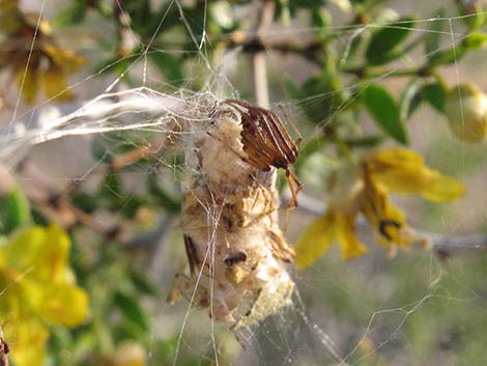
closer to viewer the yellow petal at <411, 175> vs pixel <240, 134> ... pixel <240, 134>
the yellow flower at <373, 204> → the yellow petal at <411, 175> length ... 7 mm
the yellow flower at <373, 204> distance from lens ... 154 mm
